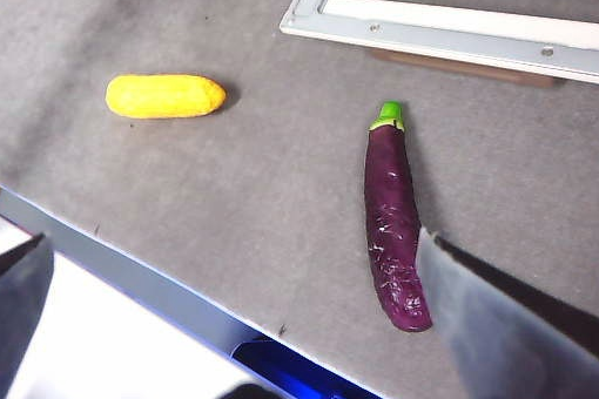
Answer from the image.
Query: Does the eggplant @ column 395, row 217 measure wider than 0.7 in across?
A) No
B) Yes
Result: B)
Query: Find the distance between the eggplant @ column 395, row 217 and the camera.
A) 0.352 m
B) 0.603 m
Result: A)
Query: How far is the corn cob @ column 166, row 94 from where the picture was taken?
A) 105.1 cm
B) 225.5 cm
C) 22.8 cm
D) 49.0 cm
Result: D)
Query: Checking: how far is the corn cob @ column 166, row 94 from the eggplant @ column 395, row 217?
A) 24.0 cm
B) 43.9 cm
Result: A)
